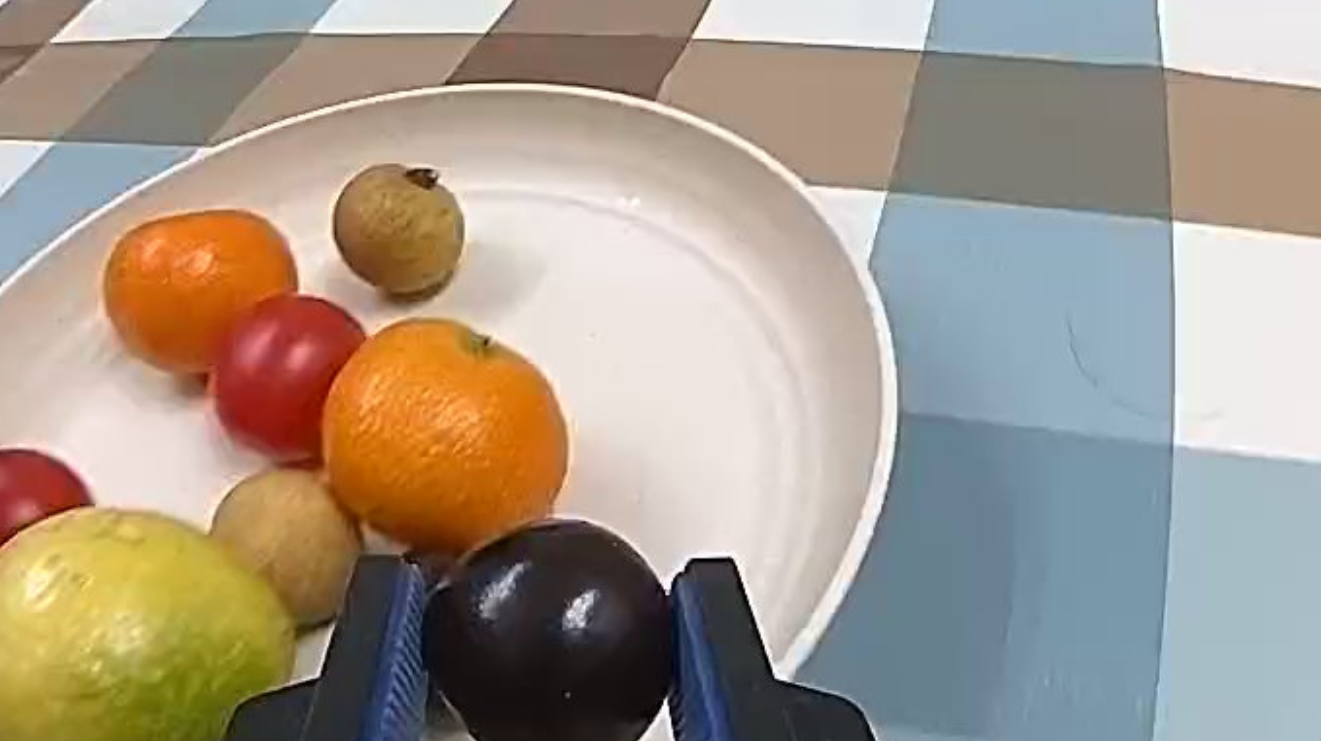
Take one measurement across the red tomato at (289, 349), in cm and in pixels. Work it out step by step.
Physical size: about 3.1 cm
Edges: (251, 445), (311, 296)
Apparent size = sqrt((311 - 251)^2 + (445 - 296)^2) = 161 px
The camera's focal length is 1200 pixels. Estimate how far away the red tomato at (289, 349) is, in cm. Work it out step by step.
Distance = focal length * physical size / apparent size = 1200 * 3.1 / 161 = 23.1 cm
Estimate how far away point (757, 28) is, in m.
0.337
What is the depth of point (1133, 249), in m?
0.236
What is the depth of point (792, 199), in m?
0.228
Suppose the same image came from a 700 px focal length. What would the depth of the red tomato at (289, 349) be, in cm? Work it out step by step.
Distance = focal length * physical size / apparent size = 700 * 3.1 / 161 = 13.5 cm
